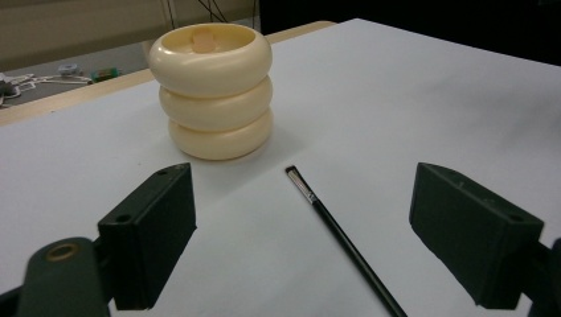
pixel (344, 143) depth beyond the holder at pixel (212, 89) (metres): 0.076
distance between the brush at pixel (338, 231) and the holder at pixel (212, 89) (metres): 0.141
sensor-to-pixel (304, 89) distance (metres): 0.384
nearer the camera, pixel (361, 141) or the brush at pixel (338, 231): brush at pixel (338, 231)
